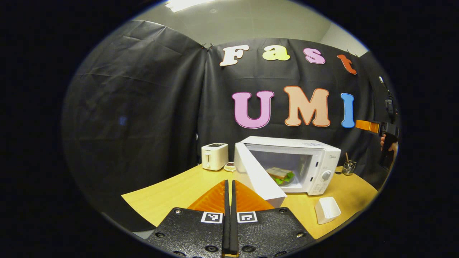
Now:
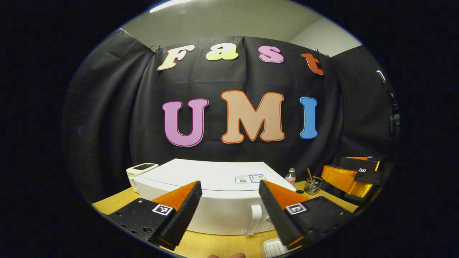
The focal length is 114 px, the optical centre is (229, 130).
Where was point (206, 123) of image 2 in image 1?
[272, 110]
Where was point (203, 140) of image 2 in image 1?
[269, 123]
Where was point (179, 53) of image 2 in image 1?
[236, 52]
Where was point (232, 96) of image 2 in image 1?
[292, 90]
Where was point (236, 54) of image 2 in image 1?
[288, 56]
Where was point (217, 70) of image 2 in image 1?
[276, 68]
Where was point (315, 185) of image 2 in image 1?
[350, 166]
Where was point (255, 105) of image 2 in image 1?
[309, 97]
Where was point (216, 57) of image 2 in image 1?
[272, 57]
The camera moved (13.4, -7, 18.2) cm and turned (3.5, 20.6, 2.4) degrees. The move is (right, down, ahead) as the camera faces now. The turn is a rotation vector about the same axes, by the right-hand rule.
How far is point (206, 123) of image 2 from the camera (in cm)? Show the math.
Same point in image 1: (272, 110)
Lens distortion: too large to triangulate
Estimated depth ~ 58.1 cm
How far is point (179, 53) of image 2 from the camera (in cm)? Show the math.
Same point in image 1: (236, 52)
Lens distortion: too large to triangulate
Estimated depth ~ 67.5 cm
